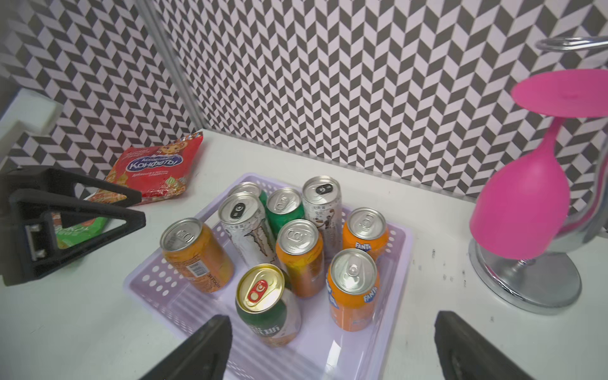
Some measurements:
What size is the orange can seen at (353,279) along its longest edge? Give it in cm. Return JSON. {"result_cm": 11.5}
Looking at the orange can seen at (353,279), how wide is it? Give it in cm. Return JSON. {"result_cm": 5.8}
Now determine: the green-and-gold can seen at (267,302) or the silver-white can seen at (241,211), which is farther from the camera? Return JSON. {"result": "silver-white can"}
